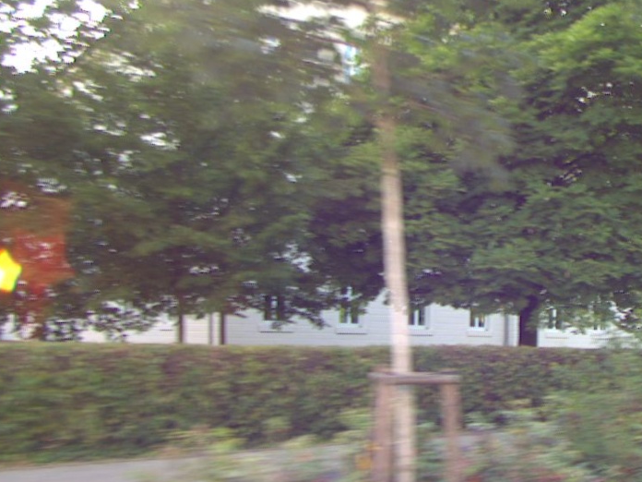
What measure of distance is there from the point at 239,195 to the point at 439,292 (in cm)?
413

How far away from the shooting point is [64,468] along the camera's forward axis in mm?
9846

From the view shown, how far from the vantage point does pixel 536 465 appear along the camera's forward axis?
6.35 meters

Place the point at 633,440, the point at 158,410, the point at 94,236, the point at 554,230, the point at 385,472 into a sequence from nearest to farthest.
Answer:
the point at 385,472 → the point at 633,440 → the point at 158,410 → the point at 94,236 → the point at 554,230

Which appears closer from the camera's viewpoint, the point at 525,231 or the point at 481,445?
the point at 481,445

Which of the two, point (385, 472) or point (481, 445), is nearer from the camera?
point (385, 472)

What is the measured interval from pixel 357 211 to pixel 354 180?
3.73 ft

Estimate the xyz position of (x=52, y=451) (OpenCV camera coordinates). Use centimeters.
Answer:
(-295, 225, 1031)

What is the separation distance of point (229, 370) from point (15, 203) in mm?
9842

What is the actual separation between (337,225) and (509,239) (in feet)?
12.5

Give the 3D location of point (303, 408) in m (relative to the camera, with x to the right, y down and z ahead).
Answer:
(-0.23, 2.15, 12.16)

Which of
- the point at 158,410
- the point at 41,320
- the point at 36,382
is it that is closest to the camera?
the point at 36,382

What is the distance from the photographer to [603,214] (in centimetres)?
1747

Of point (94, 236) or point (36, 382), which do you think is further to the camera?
point (94, 236)

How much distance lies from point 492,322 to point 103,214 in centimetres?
2345

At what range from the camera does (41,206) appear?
643 inches

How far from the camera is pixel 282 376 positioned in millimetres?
11903

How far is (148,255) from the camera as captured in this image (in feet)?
57.8

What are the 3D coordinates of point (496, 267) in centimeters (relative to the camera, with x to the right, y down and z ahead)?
(318, 44, 1629)

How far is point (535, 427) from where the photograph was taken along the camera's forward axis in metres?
7.04

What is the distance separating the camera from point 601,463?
7.27 meters

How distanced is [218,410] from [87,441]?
1609 millimetres

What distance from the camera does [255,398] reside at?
1177 centimetres
